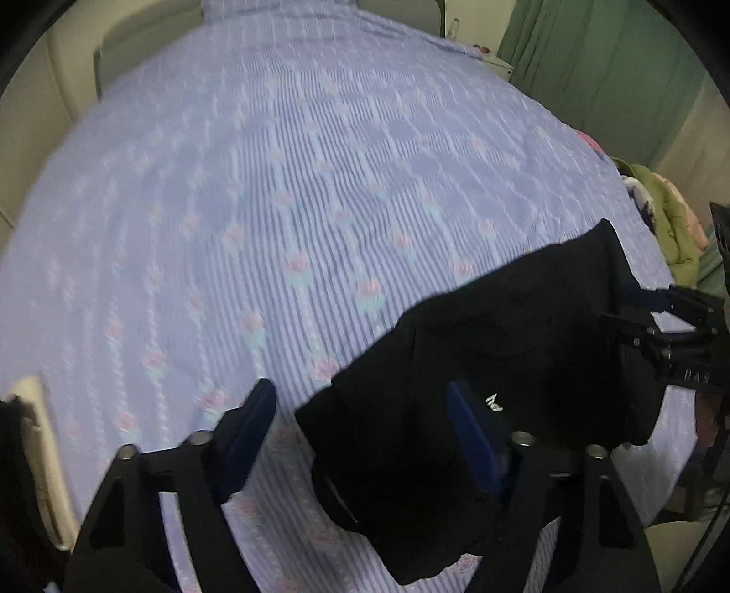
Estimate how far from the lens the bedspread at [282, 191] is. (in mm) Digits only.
266

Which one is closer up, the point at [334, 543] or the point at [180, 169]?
point at [334, 543]

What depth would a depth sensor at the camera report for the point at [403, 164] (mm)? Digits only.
306

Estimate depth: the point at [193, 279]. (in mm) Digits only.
221

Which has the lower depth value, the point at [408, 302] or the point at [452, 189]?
point at [408, 302]

